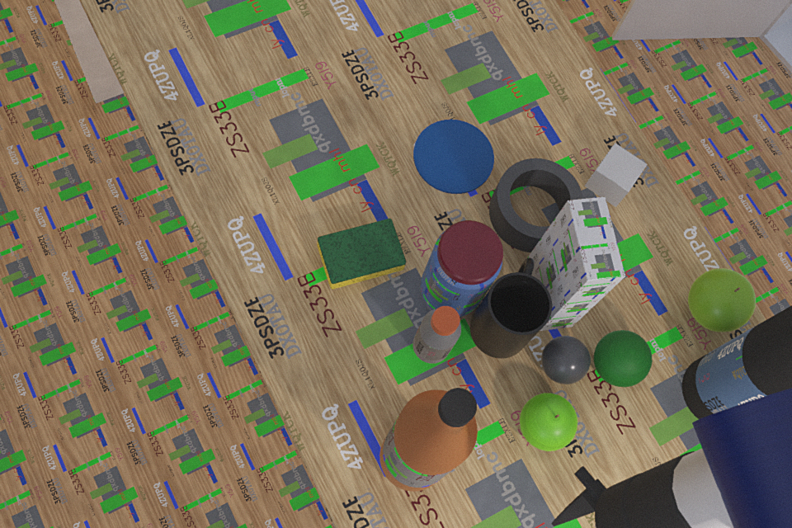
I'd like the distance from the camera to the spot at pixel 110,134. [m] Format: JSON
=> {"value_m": 2.102}
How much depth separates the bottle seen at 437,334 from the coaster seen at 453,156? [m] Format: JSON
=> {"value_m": 0.176}
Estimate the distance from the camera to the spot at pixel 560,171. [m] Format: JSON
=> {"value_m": 1.111}
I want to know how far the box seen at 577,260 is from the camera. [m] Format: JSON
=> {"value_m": 0.932}
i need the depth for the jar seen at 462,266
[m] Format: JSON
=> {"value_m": 0.964}
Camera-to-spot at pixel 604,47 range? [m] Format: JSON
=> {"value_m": 2.337}
